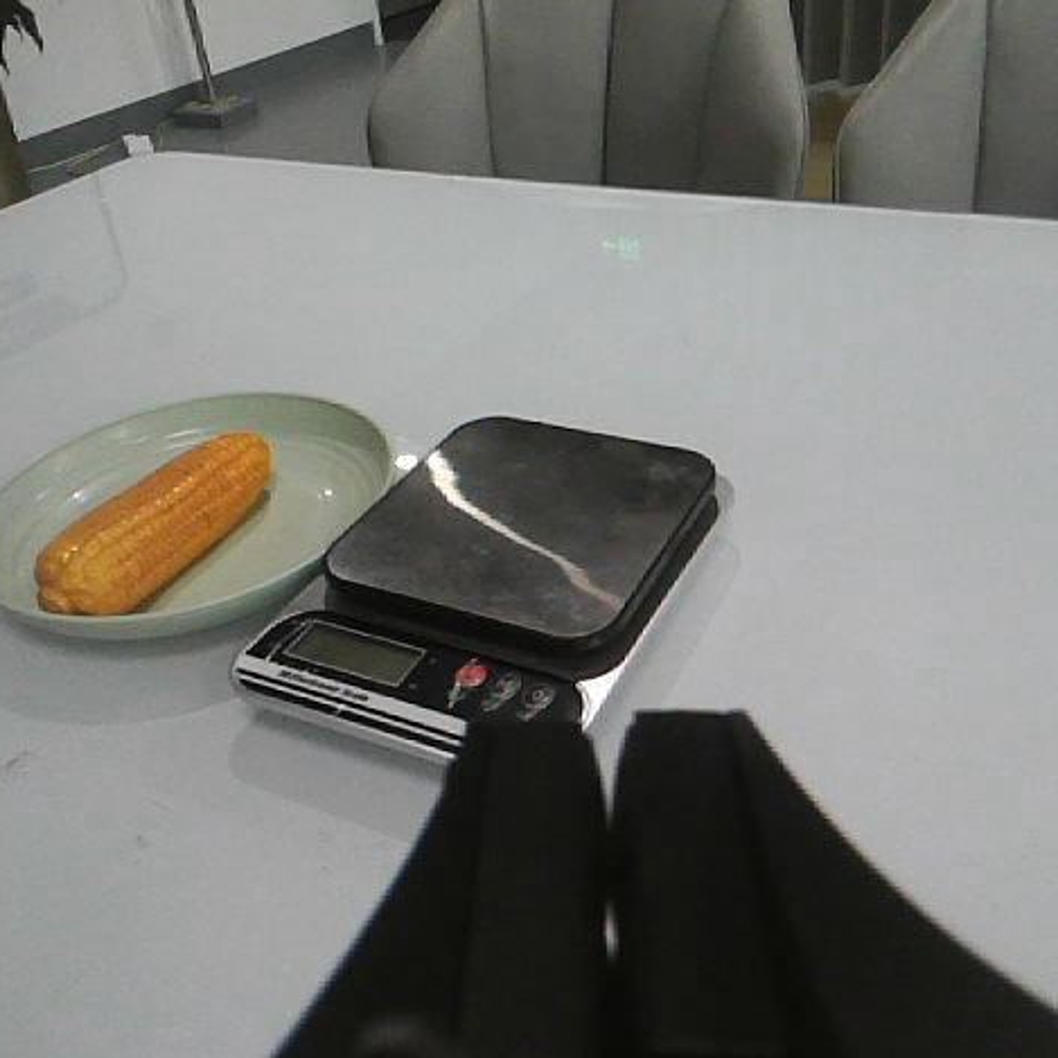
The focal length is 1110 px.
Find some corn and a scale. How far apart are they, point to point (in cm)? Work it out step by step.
Corn: at (129, 547), depth ≈ 48.4 cm
Scale: at (495, 589), depth ≈ 43.9 cm
Gap across the image ≈ 16.2 cm
Depth gap = 48.4 - 43.9 = 4.5 cm
Distance = √(gap across the image² + depth gap²) = √(16.2² + 4.5²) = 16.8 cm
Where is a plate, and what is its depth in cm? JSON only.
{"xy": [330, 450], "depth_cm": 59.5}
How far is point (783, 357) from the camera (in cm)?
67.5
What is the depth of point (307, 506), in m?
0.557
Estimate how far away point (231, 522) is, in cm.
53.2
